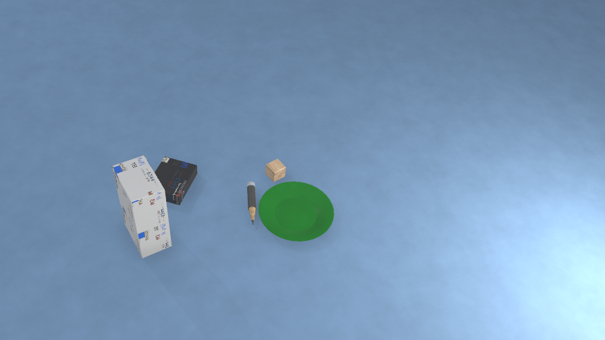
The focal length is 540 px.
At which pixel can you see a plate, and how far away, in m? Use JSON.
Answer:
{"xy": [296, 211], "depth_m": 1.198}

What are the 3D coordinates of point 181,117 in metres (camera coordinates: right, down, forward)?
(-0.305, -0.132, 1.369)

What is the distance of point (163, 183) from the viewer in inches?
46.40

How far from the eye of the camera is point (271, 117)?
4.613 feet

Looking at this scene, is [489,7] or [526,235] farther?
[489,7]

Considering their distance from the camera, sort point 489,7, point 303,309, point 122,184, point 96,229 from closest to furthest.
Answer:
1. point 122,184
2. point 303,309
3. point 96,229
4. point 489,7

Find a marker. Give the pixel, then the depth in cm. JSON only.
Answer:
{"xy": [251, 200], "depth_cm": 118.9}

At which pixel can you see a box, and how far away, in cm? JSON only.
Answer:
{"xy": [175, 178], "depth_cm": 119.3}

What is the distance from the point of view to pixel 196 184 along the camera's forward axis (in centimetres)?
122.6

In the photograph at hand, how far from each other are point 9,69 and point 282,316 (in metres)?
0.997

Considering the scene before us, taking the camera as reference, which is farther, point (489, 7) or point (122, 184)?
point (489, 7)

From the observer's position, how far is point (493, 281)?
1.132 m

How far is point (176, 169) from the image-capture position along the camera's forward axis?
1.210m

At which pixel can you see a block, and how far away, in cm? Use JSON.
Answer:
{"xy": [275, 170], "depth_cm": 123.6}

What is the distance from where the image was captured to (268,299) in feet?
3.440

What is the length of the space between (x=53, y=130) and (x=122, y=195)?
0.406 meters

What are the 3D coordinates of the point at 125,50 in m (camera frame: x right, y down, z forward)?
(-0.499, -0.337, 1.531)

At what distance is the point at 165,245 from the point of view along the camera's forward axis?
1094mm

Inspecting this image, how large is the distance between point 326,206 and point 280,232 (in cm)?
12.7

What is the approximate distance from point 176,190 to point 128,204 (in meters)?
0.189

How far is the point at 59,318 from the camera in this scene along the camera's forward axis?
0.980 m
